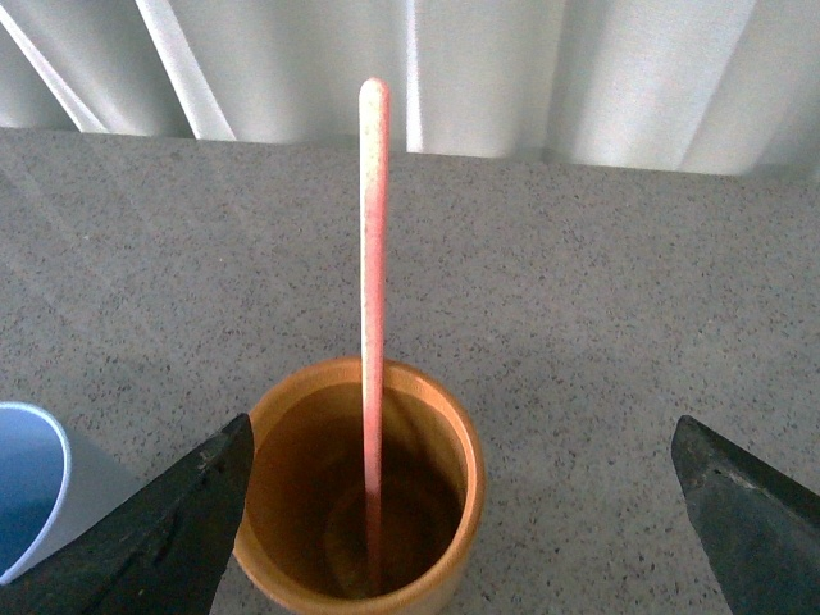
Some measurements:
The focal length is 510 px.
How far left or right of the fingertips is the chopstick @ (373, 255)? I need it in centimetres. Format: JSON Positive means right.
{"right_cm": -1.9}
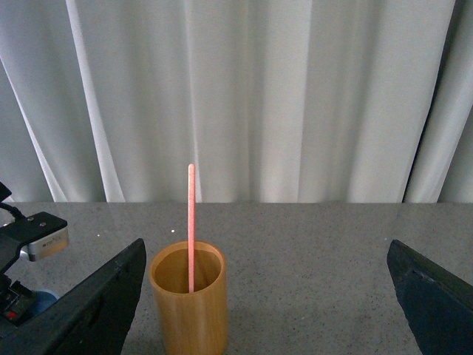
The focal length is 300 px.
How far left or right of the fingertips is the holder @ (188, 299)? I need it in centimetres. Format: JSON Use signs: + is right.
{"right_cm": -5.4}
